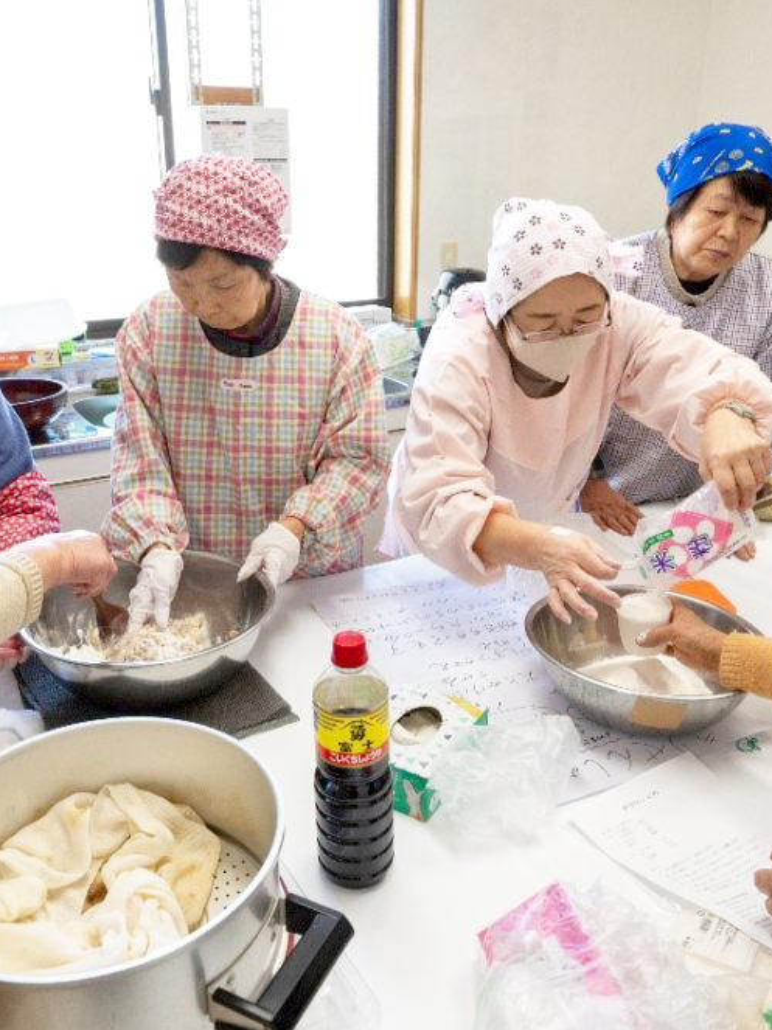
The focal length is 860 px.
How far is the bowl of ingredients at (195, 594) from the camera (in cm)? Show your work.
Endpoints: (19, 635), (276, 599)
True size ≈ 39.6 cm
Size in the image = √((276 - 19)² + (635 - 599)²) = 260 px
Distance from the camera = focal length · true size / size in the image = 860 · 39.6 / 260 = 131.0 cm
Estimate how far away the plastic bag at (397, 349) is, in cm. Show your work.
Endpoints: (373, 350), (418, 334)
True size ≈ 18.2 cm
Size in the image = √((418 - 373)² + (350 - 334)²) = 48 px
Distance from the camera = focal length · true size / size in the image = 860 · 18.2 / 48 = 326.1 cm
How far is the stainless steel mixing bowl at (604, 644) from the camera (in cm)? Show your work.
Endpoints: (524, 629), (757, 629)
True size ≈ 29.9 cm
Size in the image = 757 - 524 = 233 px
Distance from the camera = focal length · true size / size in the image = 860 · 29.9 / 233 = 110.4 cm
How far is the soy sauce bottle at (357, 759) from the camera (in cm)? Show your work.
Endpoints: (347, 630), (355, 890)
True size ≈ 26.1 cm
Size in the image = √((355 - 347)² + (890 - 630)²) = 260 px
Distance from the camera = focal length · true size / size in the image = 860 · 26.1 / 260 = 86.3 cm
